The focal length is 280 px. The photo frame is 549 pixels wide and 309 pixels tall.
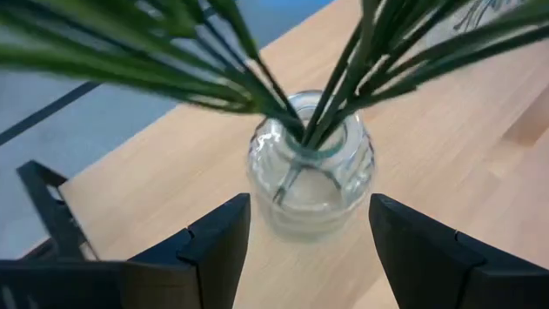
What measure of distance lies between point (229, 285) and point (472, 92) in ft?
0.81

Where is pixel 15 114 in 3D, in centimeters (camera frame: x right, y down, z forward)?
(-129.6, -20.0, 139.8)

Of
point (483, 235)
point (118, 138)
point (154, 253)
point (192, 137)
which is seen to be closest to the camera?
point (154, 253)

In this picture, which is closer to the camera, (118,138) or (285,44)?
(285,44)

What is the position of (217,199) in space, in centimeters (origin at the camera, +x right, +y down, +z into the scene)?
(-3.9, 3.1, 19.6)

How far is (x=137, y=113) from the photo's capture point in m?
1.38

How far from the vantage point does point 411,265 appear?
0.07m

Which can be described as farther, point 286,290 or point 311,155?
point 286,290

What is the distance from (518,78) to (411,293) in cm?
25.4

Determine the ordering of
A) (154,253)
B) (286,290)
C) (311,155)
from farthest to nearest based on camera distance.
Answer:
(286,290), (311,155), (154,253)

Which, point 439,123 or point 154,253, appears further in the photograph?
point 439,123

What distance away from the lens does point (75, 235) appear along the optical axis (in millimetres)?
166

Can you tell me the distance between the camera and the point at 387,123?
0.22m

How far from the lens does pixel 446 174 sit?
200 millimetres

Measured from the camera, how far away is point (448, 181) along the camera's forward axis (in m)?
0.20

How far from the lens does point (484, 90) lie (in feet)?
0.76

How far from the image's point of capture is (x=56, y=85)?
147.5cm

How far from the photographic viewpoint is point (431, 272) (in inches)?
2.62

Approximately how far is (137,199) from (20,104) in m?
1.74

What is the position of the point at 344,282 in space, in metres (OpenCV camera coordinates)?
(0.043, 0.078, 0.171)

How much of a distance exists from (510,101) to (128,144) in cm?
30.7

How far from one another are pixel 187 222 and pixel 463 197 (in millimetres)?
329

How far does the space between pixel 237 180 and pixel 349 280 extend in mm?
98
